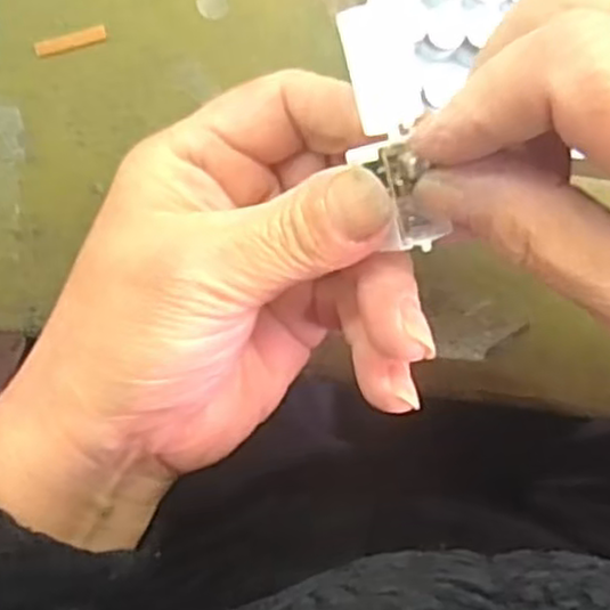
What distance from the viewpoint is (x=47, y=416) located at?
204 mm

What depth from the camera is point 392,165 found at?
0.187m

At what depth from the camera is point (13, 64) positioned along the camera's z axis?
24.1cm

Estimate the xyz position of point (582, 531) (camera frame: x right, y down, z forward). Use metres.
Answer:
(0.128, 0.106, 0.383)

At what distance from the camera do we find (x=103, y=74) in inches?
9.67

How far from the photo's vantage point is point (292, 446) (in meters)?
0.388

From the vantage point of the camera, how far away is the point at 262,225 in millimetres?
187

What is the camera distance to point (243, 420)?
0.228 m

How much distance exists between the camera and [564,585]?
0.198m

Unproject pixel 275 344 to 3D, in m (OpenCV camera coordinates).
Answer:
(-0.009, 0.011, 0.229)

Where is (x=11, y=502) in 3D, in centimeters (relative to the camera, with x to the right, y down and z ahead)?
(-7.7, 5.2, 20.7)

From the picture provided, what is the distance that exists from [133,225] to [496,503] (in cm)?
25.5

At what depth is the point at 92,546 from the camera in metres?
0.227
